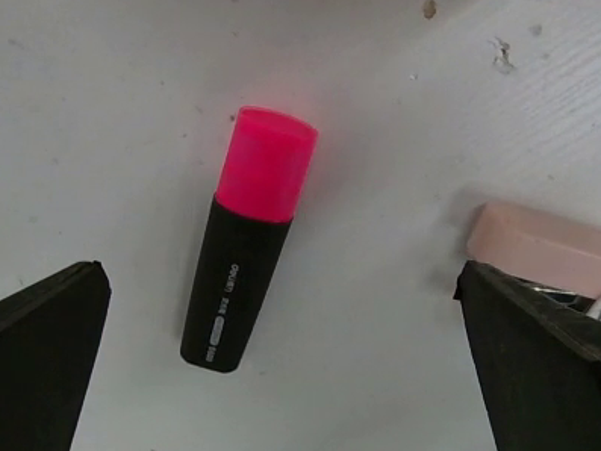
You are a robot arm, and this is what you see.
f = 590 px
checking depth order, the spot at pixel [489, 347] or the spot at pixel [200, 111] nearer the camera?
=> the spot at pixel [489, 347]
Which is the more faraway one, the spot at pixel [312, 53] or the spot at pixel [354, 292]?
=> the spot at pixel [354, 292]
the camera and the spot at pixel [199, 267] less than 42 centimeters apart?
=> yes
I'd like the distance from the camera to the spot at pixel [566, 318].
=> approx. 10.2 centimeters
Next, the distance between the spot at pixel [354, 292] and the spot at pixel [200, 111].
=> approx. 8.7 centimeters
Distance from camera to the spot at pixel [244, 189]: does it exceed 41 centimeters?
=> no
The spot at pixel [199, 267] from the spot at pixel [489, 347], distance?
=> approx. 11.3 centimeters
